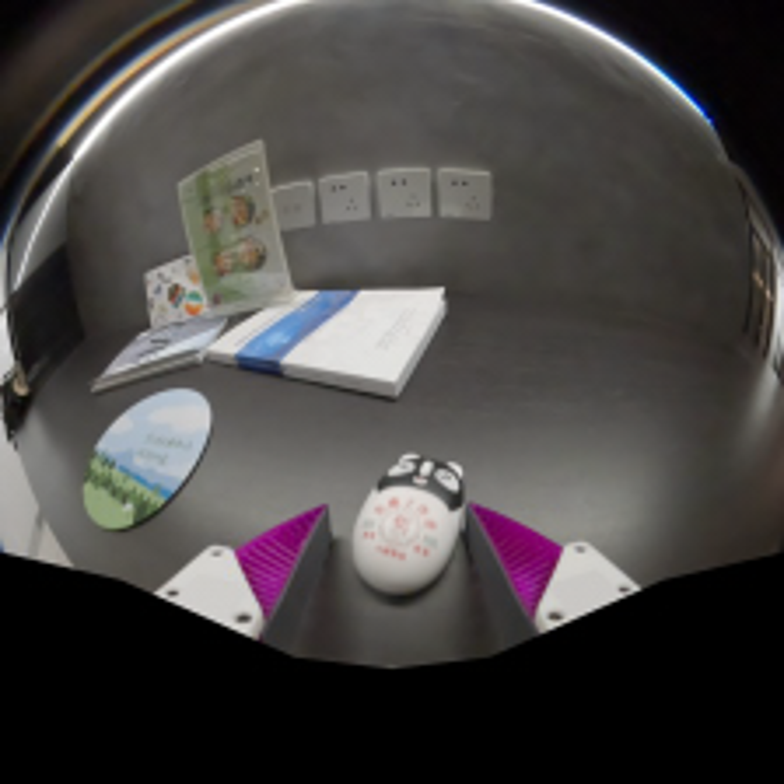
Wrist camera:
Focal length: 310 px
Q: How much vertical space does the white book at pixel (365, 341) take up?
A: 3.7 cm
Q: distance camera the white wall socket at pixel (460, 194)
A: 41.9 cm
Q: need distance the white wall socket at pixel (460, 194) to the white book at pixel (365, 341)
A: 30.7 cm
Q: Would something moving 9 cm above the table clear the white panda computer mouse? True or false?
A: true
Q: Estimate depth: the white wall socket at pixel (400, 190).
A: 43.0 cm
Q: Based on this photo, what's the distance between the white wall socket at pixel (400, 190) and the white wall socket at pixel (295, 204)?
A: 19.0 cm
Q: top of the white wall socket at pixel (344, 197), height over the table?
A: 23.2 cm
